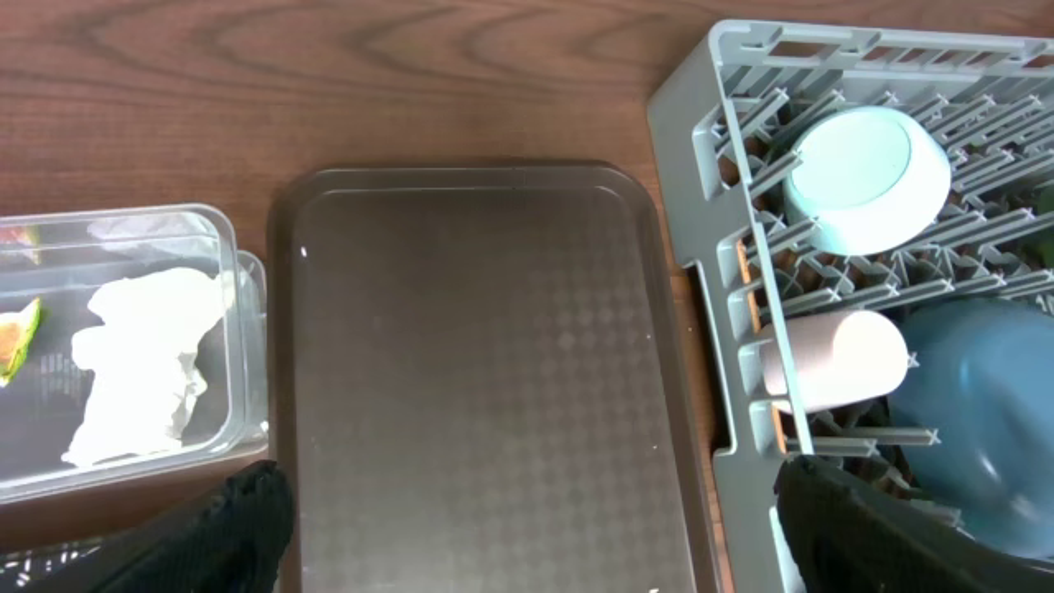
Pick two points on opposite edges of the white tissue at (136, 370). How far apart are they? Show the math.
Physical size ≈ 11.3 cm
Edge pixels: (113, 456), (165, 271)
Size in the image = √((165 − 113)² + (456 − 271)²) = 192 px
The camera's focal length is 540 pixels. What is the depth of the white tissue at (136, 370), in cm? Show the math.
Distance from the camera = focal length × physical size / size in the image = 540 × 11.3 / 192 = 31.8 cm
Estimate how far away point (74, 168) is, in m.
0.369
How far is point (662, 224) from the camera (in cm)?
46.1
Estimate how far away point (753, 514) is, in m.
0.380
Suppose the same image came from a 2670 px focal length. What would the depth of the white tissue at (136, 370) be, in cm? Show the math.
Distance from the camera = focal length × physical size / size in the image = 2670 × 11.3 / 192 = 157.1 cm
